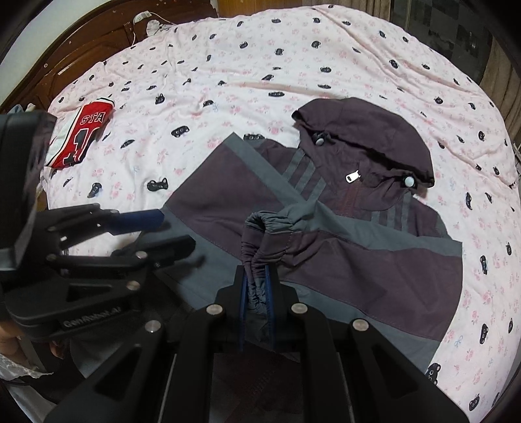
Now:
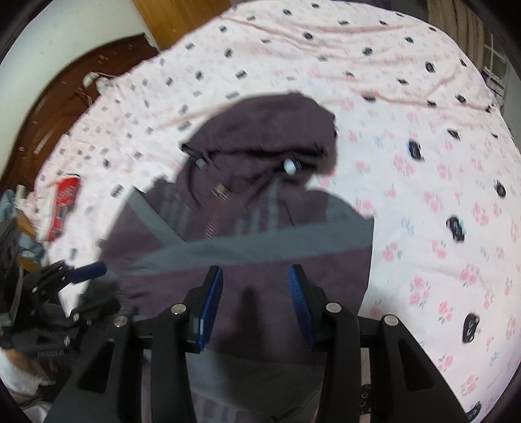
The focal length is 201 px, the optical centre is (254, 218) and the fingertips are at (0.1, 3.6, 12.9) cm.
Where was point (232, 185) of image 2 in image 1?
[363, 177]
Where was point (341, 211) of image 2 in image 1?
[443, 230]
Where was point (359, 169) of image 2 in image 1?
[439, 201]
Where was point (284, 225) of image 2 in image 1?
[412, 228]
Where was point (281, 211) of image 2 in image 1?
[411, 216]
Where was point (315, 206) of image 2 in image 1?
[431, 221]
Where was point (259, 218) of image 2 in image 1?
[395, 215]
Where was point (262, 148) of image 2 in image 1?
[386, 156]
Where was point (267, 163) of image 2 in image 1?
[391, 171]
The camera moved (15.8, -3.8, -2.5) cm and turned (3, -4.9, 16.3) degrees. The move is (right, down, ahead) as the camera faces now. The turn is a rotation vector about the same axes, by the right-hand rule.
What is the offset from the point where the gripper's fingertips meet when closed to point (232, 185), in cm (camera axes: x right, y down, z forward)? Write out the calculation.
In image 1: (363, 177)
Lens distortion: too large to triangulate
Depth by eye ≈ 23.0 cm
Right of the camera = (x − centre x) × depth / focal length = (232 − 254) × 23.0 / 201 = -2.5 cm
Down from the camera = (y − centre y) × depth / focal length = (185 − 218) × 23.0 / 201 = -3.8 cm
Offset = (right, down, depth) − fingertips = (-2.5, -3.8, 23.0) − (0.1, 3.6, 12.9) = (-2.6, -7.4, 10.1) cm
Between the fingers? no
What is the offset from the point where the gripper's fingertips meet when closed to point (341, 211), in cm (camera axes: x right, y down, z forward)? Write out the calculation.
In image 1: (443, 230)
Lens distortion: too large to triangulate
Depth by eye ≈ 16.5 cm
Right of the camera ≈ 7.6 cm
Down from the camera ≈ -0.6 cm
Offset = (right, down, depth) − fingertips = (7.6, -0.6, 16.5) − (0.1, 3.6, 12.9) = (7.5, -4.2, 3.6) cm
Between the fingers? no
